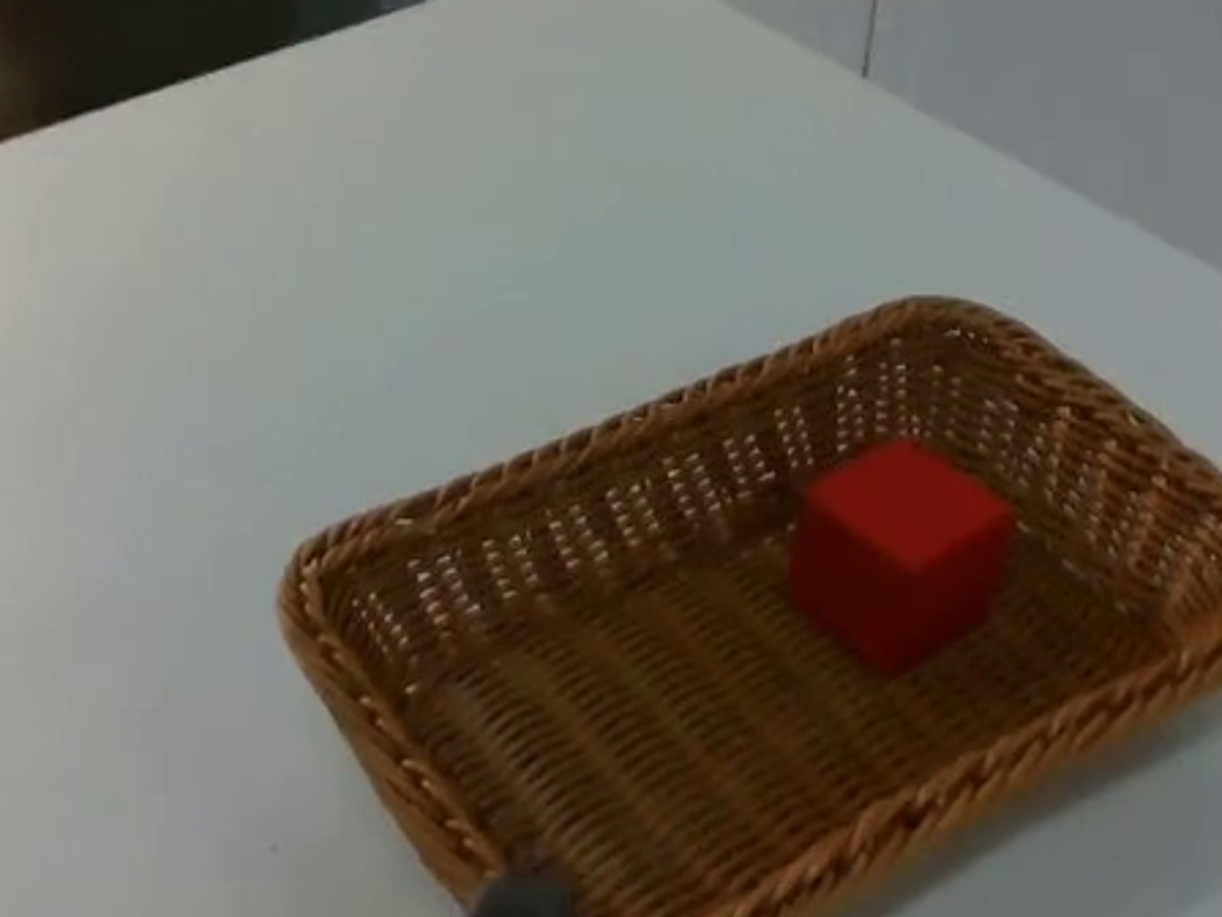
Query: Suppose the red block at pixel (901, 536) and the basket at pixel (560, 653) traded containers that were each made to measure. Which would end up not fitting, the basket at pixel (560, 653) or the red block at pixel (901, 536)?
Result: the basket
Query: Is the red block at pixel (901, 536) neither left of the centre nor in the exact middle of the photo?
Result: yes
